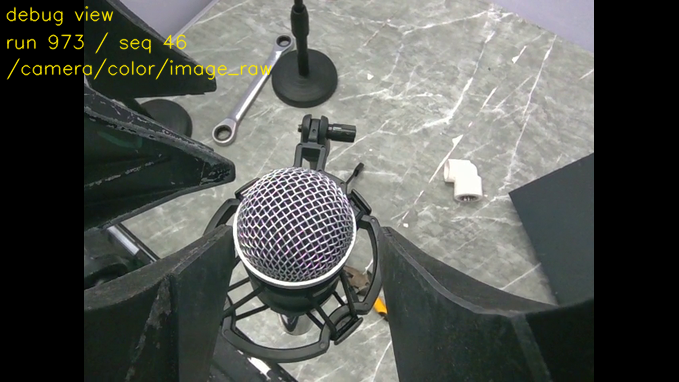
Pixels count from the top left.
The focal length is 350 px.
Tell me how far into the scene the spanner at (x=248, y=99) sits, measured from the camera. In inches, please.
22.1 in
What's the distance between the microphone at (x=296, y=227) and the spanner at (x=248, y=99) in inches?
18.9 in
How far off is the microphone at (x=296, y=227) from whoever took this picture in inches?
5.1 in
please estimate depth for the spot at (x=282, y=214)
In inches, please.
5.1 in
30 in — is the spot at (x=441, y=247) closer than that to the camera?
yep
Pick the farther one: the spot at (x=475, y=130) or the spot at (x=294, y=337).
the spot at (x=475, y=130)
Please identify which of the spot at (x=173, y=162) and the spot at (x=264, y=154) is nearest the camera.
the spot at (x=173, y=162)
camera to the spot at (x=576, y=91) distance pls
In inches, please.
23.3 in
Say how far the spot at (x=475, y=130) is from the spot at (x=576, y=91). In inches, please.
7.6 in
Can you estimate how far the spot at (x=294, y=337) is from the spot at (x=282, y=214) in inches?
14.8 in
